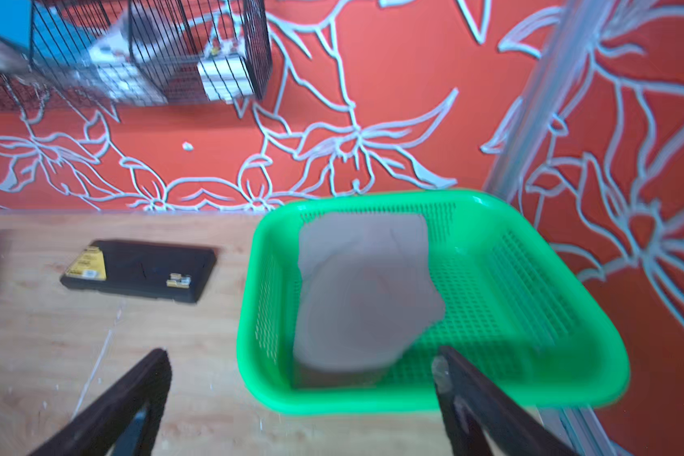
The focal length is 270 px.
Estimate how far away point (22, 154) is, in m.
0.589
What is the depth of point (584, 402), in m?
0.229
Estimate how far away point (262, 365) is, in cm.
29.6
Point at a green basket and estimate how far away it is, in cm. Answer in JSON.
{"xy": [527, 323], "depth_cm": 35.2}
